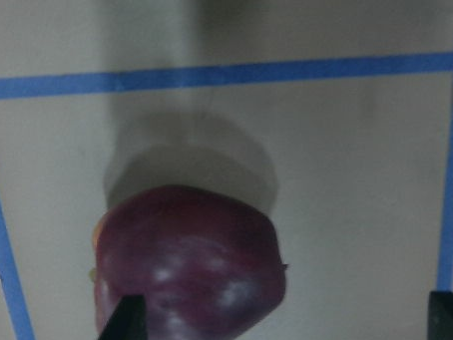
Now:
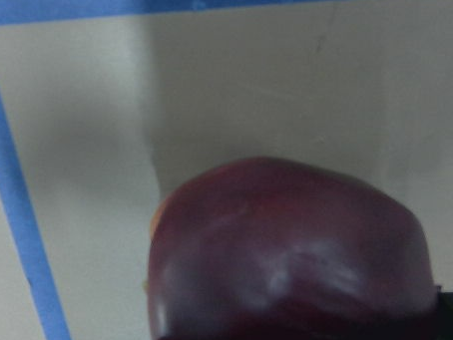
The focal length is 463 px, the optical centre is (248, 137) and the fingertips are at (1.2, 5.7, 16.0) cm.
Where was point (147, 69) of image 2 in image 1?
[86, 129]
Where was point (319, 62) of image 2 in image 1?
[204, 125]
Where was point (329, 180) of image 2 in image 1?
[215, 197]
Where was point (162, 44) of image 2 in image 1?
[95, 113]
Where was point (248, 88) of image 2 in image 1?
[156, 142]
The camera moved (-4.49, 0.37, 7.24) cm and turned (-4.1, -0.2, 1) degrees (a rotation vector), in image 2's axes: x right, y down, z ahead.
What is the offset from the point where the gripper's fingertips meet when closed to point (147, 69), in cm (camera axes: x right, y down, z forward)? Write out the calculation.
Same point in image 1: (86, 129)
Lens distortion: small
Corrected for the turn = (86, 129) rotated by (4.1, 0.2, -1) degrees = (87, 99)
Parallax in x = 87 − 147 = -60 px
Pixels from centre = 87 − 248 = -161 px
Depth = (focal length × move right − pixels from centre × move ahead) / parallax = (463 × (-4.49) − (-161) × 7.24) / (-60) = (-2078.87 − (-1165.64)) / (-60) = -913.23 / (-60) = 15.2 cm
Right of the camera = (x − centre x) × depth / focal length = (147 − 248) × 15.2 / 463 = -3.3 cm
Down from the camera = (y − centre y) × depth / focal length = (69 − 137) × 15.2 / 463 = -2.2 cm
Offset = (right, down, depth) − fingertips = (-3.3, -2.2, 15.2) − (1.2, 5.7, 16.0) = (-4.5, -7.9, -0.8) cm
Would the fingertips close on that exact spot? no
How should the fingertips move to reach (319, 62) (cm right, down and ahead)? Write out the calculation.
Same point in image 1: (204, 125)
Lens distortion: small
Corrected for the turn = (204, 125) rotated by (4.1, 0.2, -1) degrees = (205, 92)
Parallax in x = 205 − 319 = -114 px
Pixels from centre = 205 − 248 = -43 px
Depth = (focal length × move right − pixels from centre × move ahead) / parallax = (463 × (-4.49) − (-43) × 7.24) / (-114) = (-2078.87 − (-311.32)) / (-114) = -1767.55 / (-114) = 15.5 cm
Right of the camera = (x − centre x) × depth / focal length = (319 − 248) × 15.5 / 463 = 2.4 cm
Down from the camera = (y − centre y) × depth / focal length = (62 − 137) × 15.5 / 463 = -2.5 cm
Offset = (right, down, depth) − fingertips = (2.4, -2.5, 15.5) − (1.2, 5.7, 16.0) = (1.2, -8.2, -0.5) cm
Would the fingertips close on that exact spot? no
